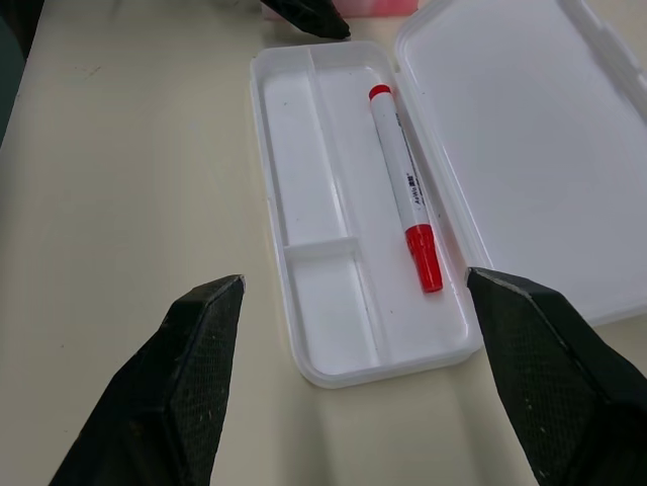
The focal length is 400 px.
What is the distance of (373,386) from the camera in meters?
0.172

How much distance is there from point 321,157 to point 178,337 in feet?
0.559

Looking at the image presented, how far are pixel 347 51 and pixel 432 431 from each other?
0.740 ft

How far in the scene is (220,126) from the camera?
0.232 m

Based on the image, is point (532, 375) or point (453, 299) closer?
point (532, 375)

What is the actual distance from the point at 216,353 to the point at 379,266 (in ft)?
0.419

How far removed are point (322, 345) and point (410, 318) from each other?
0.043m

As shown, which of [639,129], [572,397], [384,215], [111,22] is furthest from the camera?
[111,22]

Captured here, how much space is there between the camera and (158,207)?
0.687 ft

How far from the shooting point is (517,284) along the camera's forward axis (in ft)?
0.269

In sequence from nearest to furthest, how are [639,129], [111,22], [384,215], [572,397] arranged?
[572,397] → [639,129] → [384,215] → [111,22]

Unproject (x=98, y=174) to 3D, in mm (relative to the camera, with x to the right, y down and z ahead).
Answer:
(-122, -38, 220)

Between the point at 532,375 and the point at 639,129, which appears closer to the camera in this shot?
the point at 532,375

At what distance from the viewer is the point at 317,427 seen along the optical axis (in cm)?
16.4

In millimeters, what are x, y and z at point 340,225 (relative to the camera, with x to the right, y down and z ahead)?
(12, -9, 208)

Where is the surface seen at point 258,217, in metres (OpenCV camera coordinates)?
(-0.031, -0.014, 0.206)

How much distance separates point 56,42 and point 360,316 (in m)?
0.278

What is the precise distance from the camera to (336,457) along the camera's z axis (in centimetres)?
16.0

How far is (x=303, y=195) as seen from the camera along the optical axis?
213 mm

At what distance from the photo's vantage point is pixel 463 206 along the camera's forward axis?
0.201 metres

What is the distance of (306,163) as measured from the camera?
222 millimetres

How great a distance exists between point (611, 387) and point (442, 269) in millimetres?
139

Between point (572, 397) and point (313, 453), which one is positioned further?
point (313, 453)
